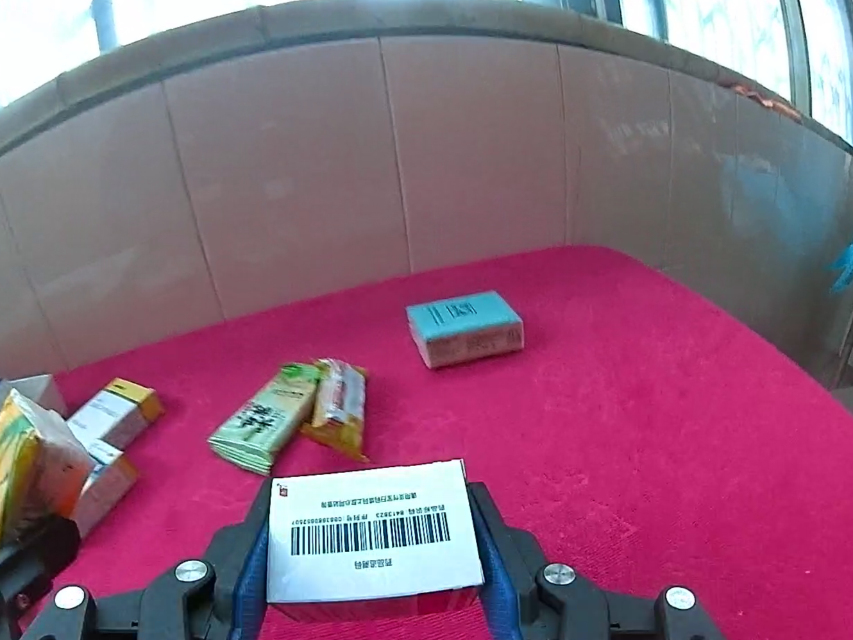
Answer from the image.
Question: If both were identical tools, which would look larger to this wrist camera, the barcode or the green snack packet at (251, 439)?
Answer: the barcode

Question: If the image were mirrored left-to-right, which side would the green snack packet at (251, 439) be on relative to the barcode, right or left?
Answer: right

